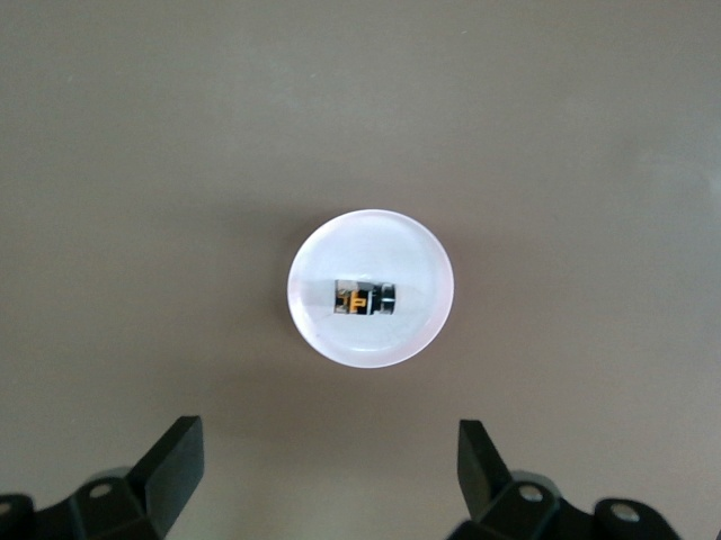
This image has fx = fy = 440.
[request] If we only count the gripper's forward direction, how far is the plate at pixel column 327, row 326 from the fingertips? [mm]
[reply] Looks like 339 millimeters.
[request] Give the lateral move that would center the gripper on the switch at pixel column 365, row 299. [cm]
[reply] I'd say 1.6 centimeters right.
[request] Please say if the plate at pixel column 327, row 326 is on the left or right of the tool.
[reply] Hmm, left.
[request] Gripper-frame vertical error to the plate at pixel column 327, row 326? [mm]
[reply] Move the gripper 43 millimeters down.
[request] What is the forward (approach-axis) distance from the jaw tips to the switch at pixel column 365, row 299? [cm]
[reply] The switch at pixel column 365, row 299 is 30.3 centimeters ahead.
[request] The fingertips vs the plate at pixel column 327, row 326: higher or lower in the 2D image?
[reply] The fingertips are lower in the 2D image.
